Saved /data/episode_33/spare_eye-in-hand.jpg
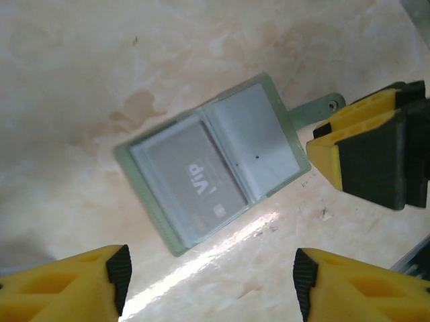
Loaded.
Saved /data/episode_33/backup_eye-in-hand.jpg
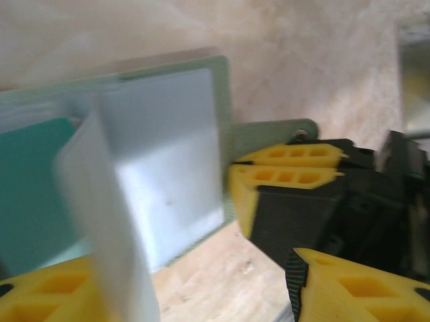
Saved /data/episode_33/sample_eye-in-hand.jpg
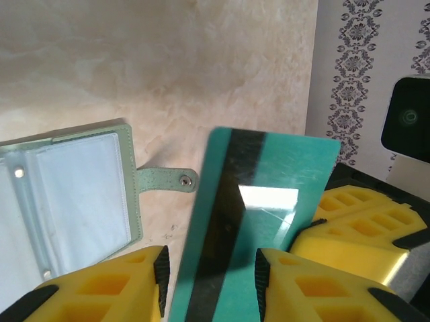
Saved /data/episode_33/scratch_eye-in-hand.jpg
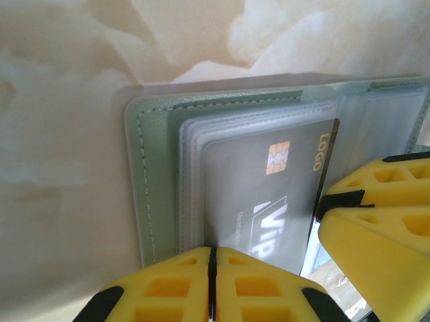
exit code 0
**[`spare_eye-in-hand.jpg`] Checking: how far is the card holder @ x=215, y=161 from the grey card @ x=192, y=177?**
0.026 metres

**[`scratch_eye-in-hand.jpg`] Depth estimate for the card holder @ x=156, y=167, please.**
0.077 metres

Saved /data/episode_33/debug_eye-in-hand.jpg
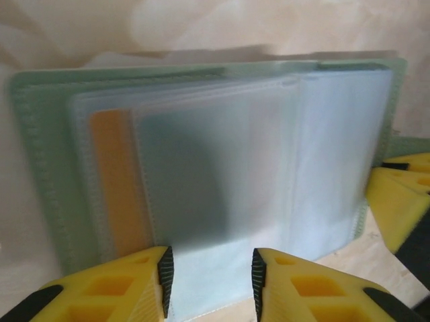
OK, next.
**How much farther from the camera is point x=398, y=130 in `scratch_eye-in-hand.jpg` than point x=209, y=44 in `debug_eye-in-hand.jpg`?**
0.049 metres

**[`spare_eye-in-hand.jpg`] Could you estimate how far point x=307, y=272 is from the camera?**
0.082 metres

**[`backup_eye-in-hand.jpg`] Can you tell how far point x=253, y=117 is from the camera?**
0.170 metres

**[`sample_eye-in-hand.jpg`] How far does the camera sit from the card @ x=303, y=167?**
0.089 metres

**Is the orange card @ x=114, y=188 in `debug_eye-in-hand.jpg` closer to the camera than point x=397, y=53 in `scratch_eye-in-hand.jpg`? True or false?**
true

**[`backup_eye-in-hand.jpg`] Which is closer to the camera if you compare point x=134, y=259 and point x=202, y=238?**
point x=134, y=259

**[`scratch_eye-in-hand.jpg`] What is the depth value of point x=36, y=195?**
0.065 metres

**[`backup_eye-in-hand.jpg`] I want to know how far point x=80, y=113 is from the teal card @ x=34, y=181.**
0.029 metres

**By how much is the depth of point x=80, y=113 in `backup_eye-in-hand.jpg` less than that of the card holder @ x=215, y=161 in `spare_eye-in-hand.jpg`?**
0.134 metres

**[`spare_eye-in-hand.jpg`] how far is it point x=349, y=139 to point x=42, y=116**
0.217 metres

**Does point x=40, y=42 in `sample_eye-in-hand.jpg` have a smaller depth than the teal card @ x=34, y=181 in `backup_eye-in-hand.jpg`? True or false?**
false

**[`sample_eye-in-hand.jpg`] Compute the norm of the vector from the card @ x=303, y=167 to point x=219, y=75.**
0.227 metres

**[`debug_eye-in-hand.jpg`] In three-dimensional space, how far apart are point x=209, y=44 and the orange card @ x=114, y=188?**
0.054 metres

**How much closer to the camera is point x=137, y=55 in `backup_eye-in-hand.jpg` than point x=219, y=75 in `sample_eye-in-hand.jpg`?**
0.183 metres

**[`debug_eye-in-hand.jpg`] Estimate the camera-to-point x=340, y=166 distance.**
0.126 metres

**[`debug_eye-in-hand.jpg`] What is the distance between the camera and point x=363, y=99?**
0.119 metres

